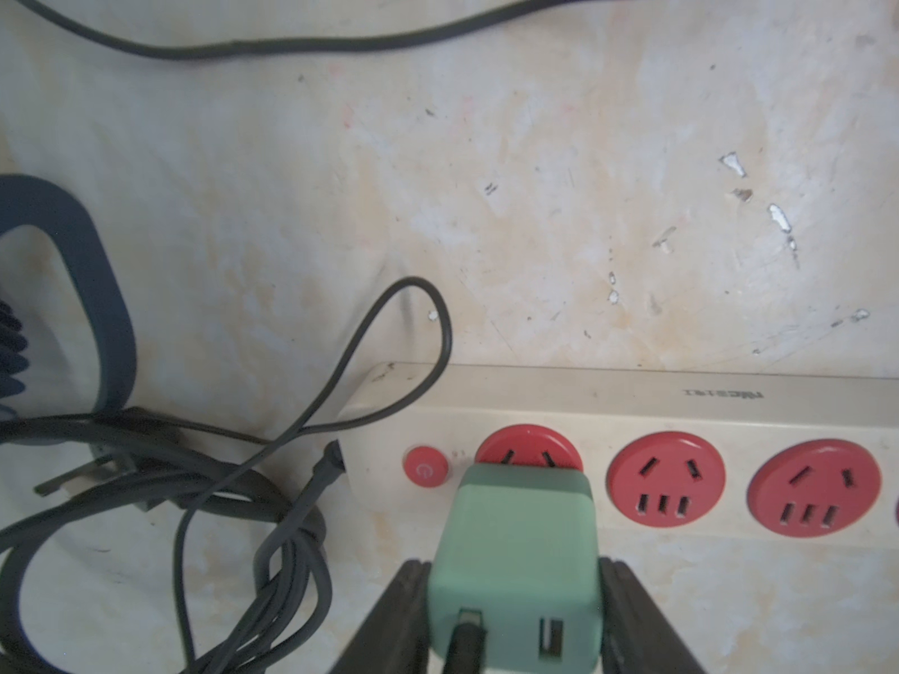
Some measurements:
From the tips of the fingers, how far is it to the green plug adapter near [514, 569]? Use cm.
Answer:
around 1.5 cm
